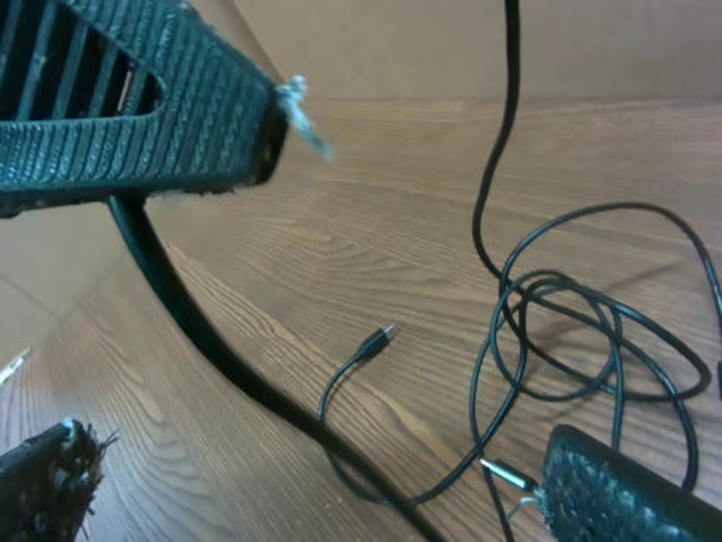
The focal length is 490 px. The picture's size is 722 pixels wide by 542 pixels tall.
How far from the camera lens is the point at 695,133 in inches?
16.96

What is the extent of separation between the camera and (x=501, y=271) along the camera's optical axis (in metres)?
0.43

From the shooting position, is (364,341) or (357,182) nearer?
(364,341)

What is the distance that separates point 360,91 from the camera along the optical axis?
79.8 cm

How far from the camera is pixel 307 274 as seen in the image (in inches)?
22.41

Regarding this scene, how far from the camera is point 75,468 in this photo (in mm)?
82

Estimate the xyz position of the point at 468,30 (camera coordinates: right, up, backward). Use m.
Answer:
(0.122, 0.274, -0.563)

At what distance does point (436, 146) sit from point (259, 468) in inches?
16.45

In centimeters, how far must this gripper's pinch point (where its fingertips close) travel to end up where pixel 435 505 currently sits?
27.4

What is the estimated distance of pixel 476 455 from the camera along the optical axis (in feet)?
1.12

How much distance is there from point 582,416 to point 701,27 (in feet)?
1.08

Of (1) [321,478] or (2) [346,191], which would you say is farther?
(2) [346,191]

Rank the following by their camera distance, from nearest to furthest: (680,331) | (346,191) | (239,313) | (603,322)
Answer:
1. (680,331)
2. (603,322)
3. (239,313)
4. (346,191)

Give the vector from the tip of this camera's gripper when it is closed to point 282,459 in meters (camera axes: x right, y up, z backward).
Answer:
(-0.061, -0.128, -0.322)

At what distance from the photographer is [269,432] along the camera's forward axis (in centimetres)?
44.2

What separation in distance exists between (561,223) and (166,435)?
0.45m

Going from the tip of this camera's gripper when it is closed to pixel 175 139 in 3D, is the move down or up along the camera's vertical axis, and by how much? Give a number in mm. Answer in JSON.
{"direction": "up", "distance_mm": 53}

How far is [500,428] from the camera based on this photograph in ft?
1.14

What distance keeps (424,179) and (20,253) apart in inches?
27.19

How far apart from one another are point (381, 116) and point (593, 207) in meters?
0.39

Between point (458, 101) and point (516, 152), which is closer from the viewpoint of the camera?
point (516, 152)

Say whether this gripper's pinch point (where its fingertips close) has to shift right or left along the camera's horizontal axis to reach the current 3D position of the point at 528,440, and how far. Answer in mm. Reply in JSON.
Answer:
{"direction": "right", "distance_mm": 118}

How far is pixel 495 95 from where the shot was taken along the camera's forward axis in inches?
24.03

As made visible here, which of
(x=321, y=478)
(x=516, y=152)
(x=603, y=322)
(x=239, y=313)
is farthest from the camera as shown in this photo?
(x=239, y=313)

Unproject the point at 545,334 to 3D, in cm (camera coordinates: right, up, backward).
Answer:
(13.7, -4.8, -37.6)

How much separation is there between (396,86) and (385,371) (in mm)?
468

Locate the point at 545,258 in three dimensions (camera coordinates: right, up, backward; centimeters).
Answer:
(15.4, 1.1, -42.3)
